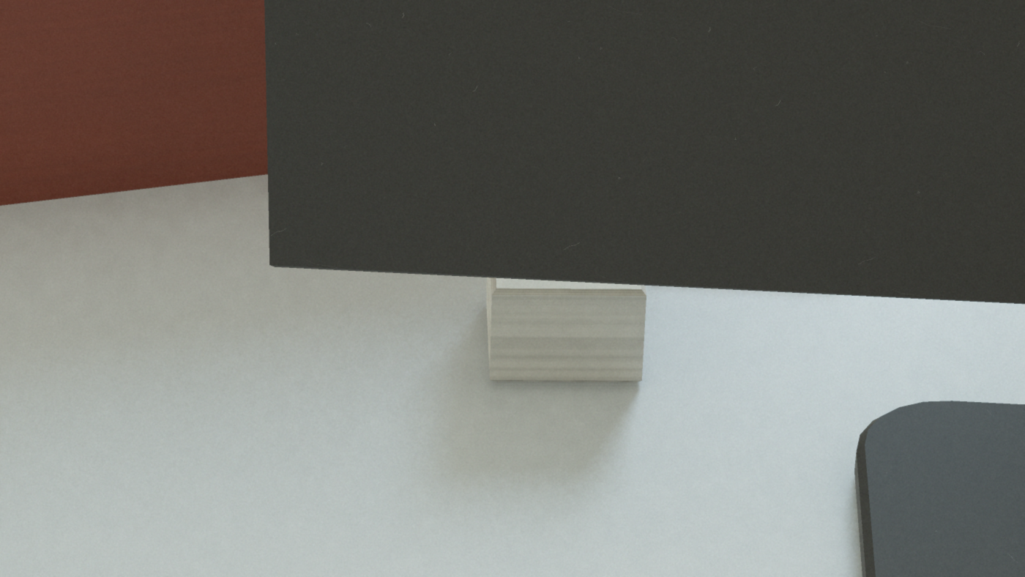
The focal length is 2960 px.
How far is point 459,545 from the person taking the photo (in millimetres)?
726

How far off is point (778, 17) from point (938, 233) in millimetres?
63

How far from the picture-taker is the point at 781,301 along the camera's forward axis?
0.834 meters

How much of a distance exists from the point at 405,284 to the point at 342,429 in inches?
3.06

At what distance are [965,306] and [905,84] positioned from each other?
0.699 feet

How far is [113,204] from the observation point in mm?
874

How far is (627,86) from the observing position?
25.00 inches

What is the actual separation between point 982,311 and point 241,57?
22.8 cm

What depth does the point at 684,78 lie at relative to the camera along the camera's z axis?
63.3cm

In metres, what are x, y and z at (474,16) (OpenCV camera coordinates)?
(-0.008, -0.058, 0.629)

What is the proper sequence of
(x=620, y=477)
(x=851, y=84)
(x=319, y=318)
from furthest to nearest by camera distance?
1. (x=319, y=318)
2. (x=620, y=477)
3. (x=851, y=84)

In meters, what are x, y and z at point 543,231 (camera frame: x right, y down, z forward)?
(0.007, -0.013, 0.654)

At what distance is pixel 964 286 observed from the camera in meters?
0.654

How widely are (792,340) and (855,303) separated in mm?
29

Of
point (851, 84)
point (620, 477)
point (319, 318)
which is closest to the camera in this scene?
point (851, 84)

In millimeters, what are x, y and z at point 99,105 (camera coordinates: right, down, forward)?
(-121, -54, 865)

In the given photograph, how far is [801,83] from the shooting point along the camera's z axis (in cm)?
63.2

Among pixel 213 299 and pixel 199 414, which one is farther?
pixel 213 299

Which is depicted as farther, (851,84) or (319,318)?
(319,318)

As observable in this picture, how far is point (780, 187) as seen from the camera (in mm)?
645

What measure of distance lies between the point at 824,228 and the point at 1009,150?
4.4cm

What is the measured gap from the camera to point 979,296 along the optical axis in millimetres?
656

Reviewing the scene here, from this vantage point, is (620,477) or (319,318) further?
(319,318)
